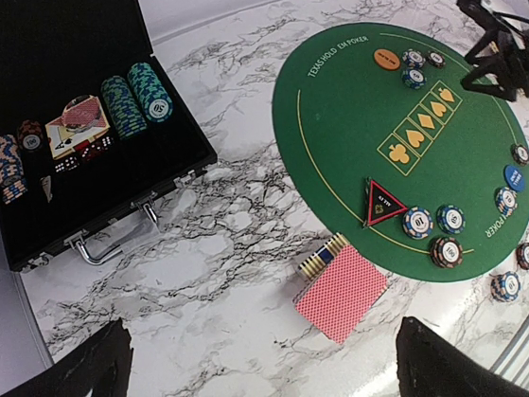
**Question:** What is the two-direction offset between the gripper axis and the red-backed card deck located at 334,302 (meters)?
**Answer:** The sideways and vertical offset from the gripper's axis to the red-backed card deck located at 334,302 is 0.075m right and 0.157m down.

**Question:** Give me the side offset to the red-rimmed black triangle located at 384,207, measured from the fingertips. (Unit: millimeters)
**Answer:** I'd say 154mm right.

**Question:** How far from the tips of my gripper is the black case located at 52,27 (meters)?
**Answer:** About 0.433m.

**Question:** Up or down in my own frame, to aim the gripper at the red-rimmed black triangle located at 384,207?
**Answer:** To aim directly at the red-rimmed black triangle located at 384,207, the end effector must shift, in its own frame, down.

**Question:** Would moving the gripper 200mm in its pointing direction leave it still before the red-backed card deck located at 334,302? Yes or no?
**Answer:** no

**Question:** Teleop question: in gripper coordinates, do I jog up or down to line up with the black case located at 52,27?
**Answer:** For pointing at the black case located at 52,27, the required vertical shift in the tool frame is up.

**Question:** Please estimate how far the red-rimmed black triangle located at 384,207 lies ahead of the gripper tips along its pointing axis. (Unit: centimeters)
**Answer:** Close to 26.5cm.

